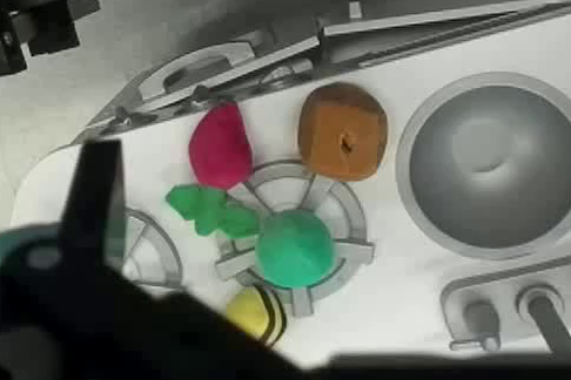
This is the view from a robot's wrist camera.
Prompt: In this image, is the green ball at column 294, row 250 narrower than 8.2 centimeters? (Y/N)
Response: Y

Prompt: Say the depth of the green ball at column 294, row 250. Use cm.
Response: 70.6 centimeters from the camera.

